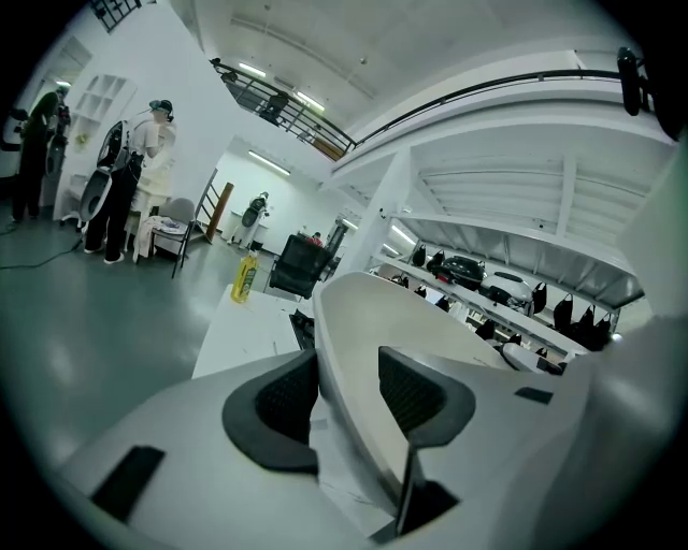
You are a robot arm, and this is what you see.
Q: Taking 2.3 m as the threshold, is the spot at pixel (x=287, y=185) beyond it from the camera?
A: yes
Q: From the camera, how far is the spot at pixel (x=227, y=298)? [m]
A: approximately 0.456 m
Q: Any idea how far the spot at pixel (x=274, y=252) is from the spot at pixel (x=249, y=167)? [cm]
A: approximately 250.7 cm
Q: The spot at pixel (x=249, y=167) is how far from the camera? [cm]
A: approximately 352.0 cm
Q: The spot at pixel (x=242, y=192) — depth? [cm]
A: approximately 366.9 cm
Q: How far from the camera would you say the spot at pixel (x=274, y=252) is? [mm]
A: approximately 4519 mm
